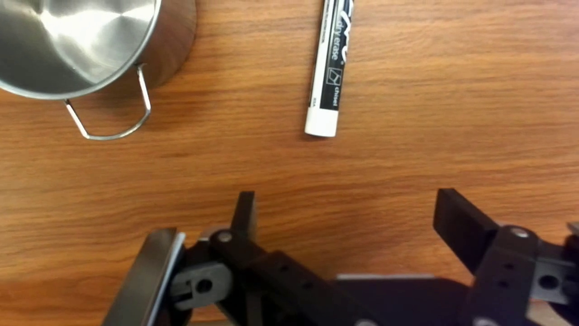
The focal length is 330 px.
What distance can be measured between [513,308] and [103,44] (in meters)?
0.232

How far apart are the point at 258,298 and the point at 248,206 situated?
4.8 centimetres

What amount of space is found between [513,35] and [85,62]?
26.5 cm

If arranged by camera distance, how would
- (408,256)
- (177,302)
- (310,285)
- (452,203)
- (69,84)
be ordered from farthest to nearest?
(408,256) > (69,84) > (452,203) > (177,302) > (310,285)

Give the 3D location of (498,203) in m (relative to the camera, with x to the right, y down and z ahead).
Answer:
(0.145, 0.028, 0.230)

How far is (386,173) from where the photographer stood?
0.223 meters

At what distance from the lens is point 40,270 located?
9.11 inches

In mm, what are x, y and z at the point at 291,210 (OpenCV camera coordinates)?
(1, 32, 227)

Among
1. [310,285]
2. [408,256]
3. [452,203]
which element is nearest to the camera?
[310,285]

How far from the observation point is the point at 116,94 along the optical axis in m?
0.208

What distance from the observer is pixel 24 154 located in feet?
0.703

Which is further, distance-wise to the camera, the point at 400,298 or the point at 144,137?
the point at 144,137

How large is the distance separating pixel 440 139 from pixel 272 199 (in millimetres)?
118

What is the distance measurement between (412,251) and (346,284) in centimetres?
16.5

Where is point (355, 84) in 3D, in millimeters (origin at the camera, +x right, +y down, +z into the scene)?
(42, -50, 211)

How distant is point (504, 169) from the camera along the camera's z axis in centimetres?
22.5

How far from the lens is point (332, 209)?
228 millimetres

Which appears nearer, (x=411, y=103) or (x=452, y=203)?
(x=452, y=203)

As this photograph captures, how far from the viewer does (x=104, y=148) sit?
21.5 cm

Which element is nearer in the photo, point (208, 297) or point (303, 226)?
point (208, 297)

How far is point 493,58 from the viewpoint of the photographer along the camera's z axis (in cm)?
21.0

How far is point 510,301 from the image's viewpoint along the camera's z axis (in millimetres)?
77

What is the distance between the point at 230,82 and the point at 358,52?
82 millimetres
